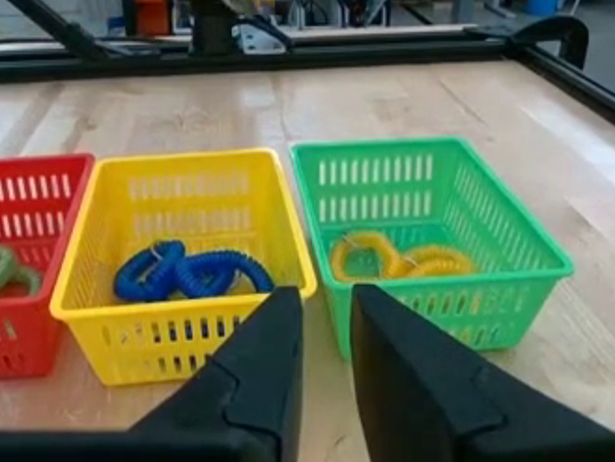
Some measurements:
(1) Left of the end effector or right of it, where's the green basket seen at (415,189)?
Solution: Right.
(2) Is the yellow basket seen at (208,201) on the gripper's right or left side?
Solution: Left.
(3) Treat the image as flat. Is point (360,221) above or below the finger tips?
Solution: Above.
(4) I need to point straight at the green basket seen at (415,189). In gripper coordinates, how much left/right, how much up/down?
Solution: 8.5 cm to the right; 7.1 cm down.
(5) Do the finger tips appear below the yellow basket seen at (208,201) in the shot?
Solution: Yes.
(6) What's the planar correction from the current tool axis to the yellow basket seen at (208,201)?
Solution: 4.7 cm to the left; 7.4 cm down.
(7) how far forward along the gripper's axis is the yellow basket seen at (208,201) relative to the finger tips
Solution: About 26.2 cm.
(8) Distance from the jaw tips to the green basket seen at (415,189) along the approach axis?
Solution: About 27.4 cm.
